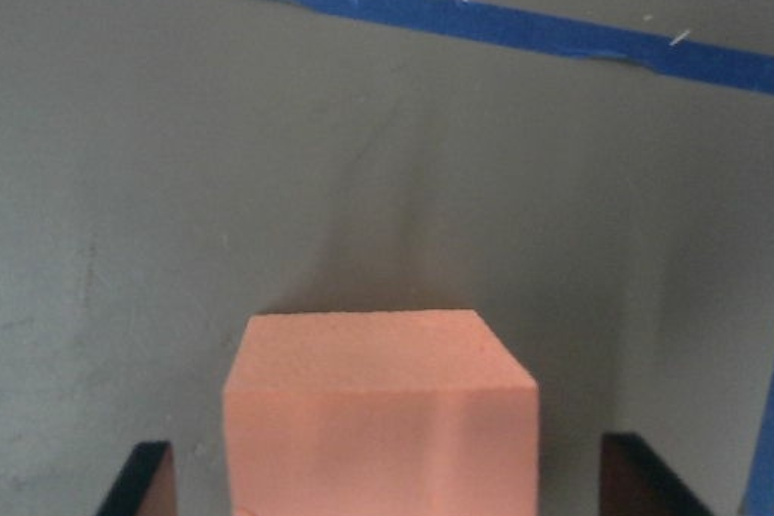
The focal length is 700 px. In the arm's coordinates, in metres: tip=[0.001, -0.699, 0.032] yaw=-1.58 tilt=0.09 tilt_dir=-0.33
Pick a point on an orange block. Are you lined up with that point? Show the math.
Orange block: at (382, 429)
Going straight down, the gripper lands at: (382, 453)
Error right in the image ≈ -0.002 m
Error up in the image ≈ 0.015 m
Image right, in the arm's axes = (cos(yaw), sin(yaw)) = (cos(-1.58), sin(-1.58)) = (-0.009, -1.000)
Image up, in the arm's axes = (-sin(yaw), cos(yaw)) = (1.000, -0.009)
Move = error right × image right + error up × image up = -0.002 × (-0.009, -1.000) + 0.015 × (1.000, -0.009) = (0.015, 0.002) m
Target = tip + move = (0.001, -0.699) + (0.015, 0.002) = (0.016, -0.697) m
Length of the move = √(0.015² + 0.002²) = 0.015 m
Lined up (within 0.02 m)? 0.015 < 0.02, so yes
